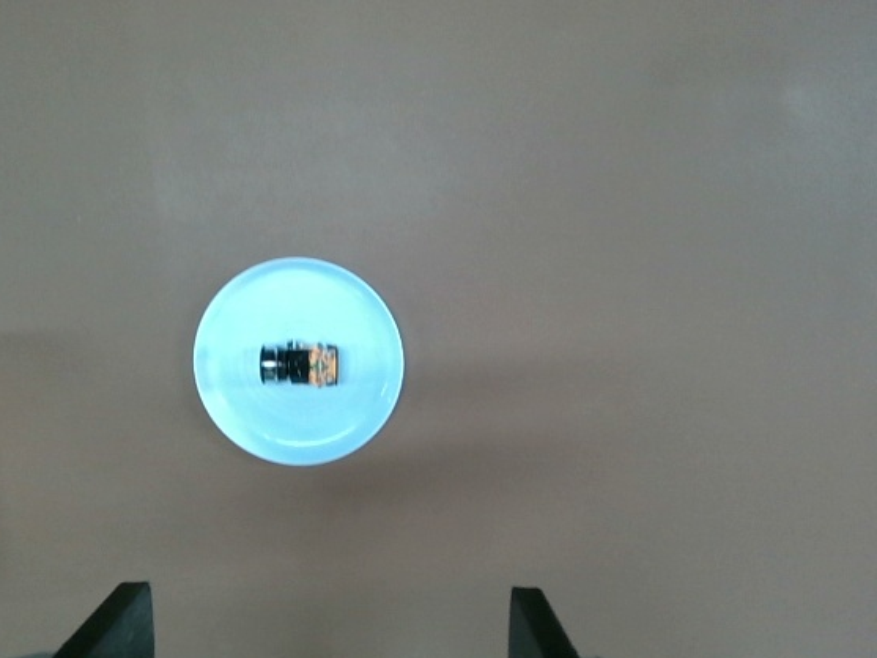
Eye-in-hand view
In 3D, how far are the fingertips from the blue plate at (284, 299)?
A. 32.9 inches
B. 16.0 inches

B

